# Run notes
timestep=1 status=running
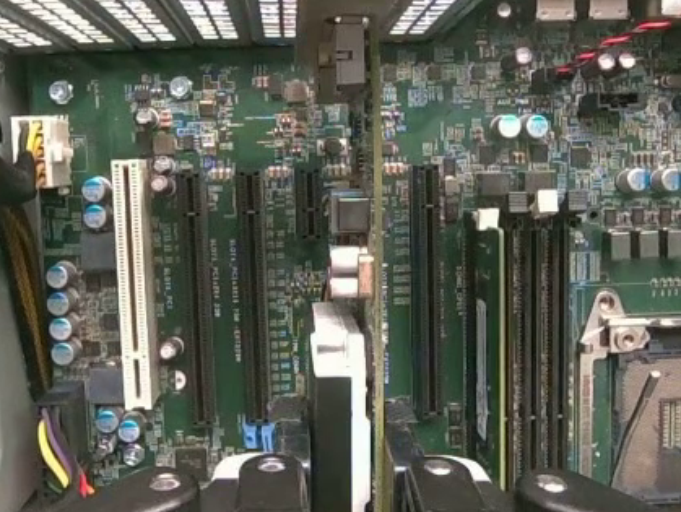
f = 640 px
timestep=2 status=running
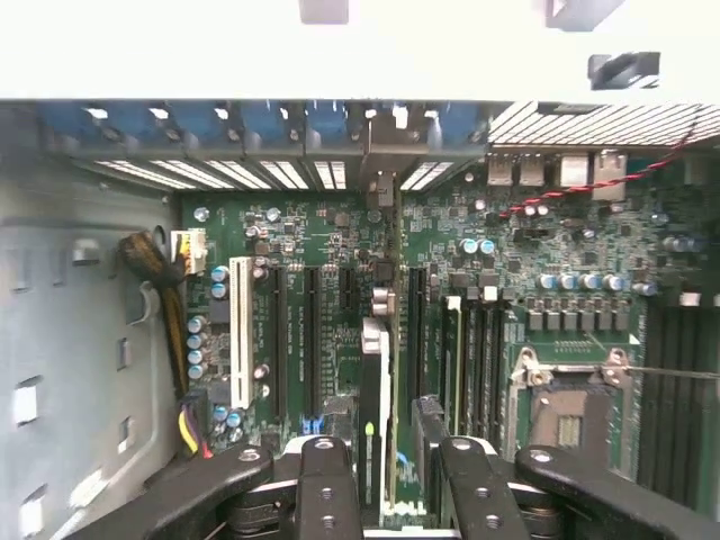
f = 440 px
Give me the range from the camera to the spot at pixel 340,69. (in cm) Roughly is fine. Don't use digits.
Eleven centimetres.

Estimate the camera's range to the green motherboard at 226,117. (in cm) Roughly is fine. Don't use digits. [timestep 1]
Twenty-two centimetres.

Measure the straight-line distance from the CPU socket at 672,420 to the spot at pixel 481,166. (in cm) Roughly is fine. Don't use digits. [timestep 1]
Twelve centimetres.

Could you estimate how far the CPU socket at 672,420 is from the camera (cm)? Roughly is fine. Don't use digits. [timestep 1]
Twenty-five centimetres.

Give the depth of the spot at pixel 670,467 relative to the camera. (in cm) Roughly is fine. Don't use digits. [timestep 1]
Twenty-five centimetres.

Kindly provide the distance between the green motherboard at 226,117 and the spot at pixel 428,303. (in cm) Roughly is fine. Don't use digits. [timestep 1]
Ten centimetres.

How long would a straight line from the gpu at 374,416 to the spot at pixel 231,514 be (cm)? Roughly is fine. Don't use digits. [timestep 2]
Eleven centimetres.

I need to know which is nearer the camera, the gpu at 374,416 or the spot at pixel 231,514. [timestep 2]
The spot at pixel 231,514.

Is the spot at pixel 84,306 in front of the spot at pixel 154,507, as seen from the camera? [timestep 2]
No.

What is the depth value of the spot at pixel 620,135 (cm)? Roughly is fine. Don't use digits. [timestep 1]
Twenty-three centimetres.

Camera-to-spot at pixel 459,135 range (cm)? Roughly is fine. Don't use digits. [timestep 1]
Twenty-three centimetres.

